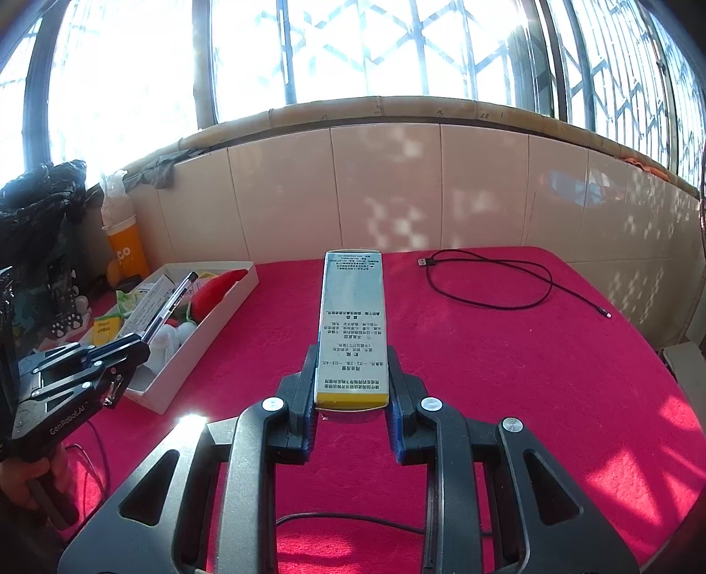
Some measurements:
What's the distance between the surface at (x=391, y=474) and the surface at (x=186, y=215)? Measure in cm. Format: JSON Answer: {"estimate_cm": 58.3}
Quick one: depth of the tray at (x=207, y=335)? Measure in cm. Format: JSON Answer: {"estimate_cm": 32.9}
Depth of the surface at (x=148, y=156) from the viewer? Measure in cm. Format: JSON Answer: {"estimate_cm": 44.2}
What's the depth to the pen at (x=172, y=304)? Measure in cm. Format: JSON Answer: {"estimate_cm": 19.3}
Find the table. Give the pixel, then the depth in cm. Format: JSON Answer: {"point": [529, 375], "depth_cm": 23.3}
